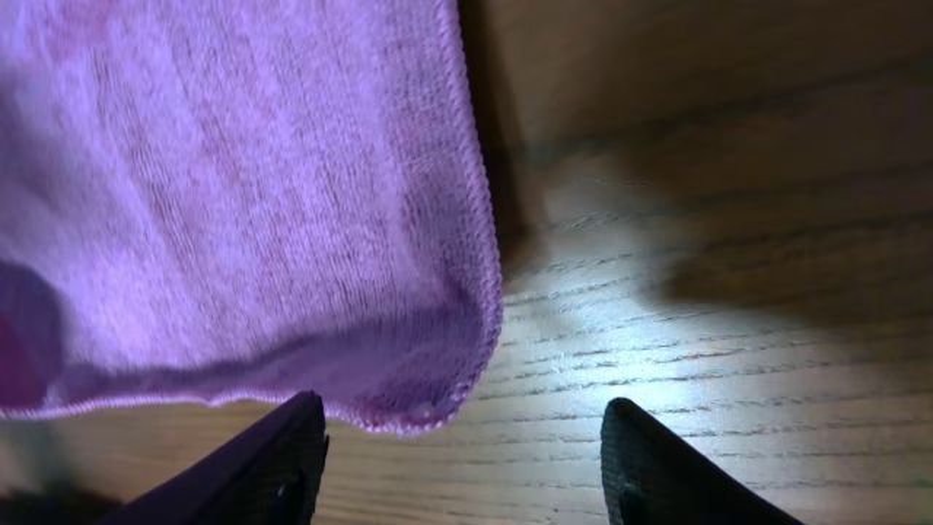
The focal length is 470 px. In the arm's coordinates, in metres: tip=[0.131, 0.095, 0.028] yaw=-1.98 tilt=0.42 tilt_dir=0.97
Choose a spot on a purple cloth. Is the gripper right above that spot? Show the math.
Purple cloth: at (251, 255)
Going straight down, the gripper lands at: (521, 342)
Error right in the image ≈ -0.093 m
Error up in the image ≈ 0.012 m
Image right, in the arm's axes = (cos(yaw), sin(yaw)) = (cos(-1.98), sin(-1.98)) = (-0.398, -0.917)
Image up, in the arm's axes = (-sin(yaw), cos(yaw)) = (0.917, -0.398)
Move = error right × image right + error up × image up = -0.093 × (-0.398, -0.917) + 0.012 × (0.917, -0.398) = (0.048, 0.081) m
New position = tip + move = (0.131, 0.095) + (0.048, 0.081) = (0.179, 0.176) m
Distance to move = √(0.048² + 0.081²) = 0.094 m
Lined up (within 0.02 m)? 0.094 ≥ 0.02, so no
